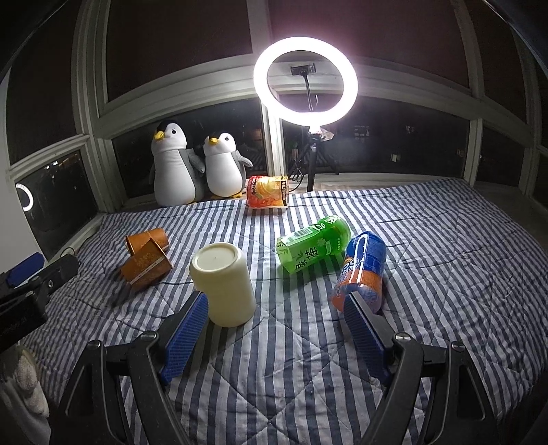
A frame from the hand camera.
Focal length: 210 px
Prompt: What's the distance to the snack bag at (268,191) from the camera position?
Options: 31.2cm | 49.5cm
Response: 49.5cm

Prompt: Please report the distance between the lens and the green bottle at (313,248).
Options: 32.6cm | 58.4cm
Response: 32.6cm

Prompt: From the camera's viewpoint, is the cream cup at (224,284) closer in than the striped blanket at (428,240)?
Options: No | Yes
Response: Yes

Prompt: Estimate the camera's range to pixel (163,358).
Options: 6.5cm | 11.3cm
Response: 6.5cm

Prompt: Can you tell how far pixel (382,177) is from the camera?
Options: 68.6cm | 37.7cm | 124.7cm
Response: 68.6cm

